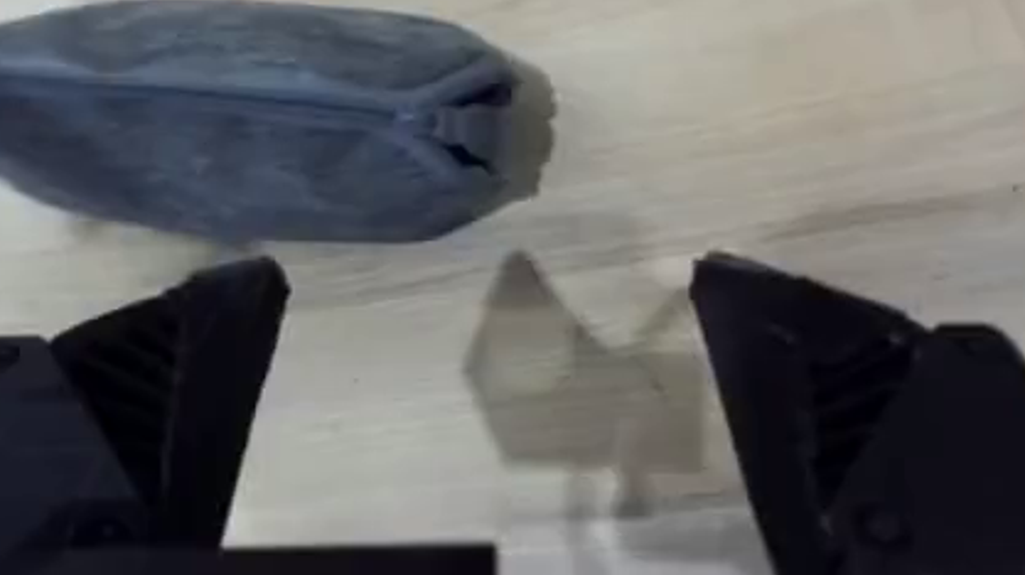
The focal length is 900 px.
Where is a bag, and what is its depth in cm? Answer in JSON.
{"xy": [217, 119], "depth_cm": 29.2}
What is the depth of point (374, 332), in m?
0.351
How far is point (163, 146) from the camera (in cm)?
30.9
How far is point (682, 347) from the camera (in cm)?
31.8
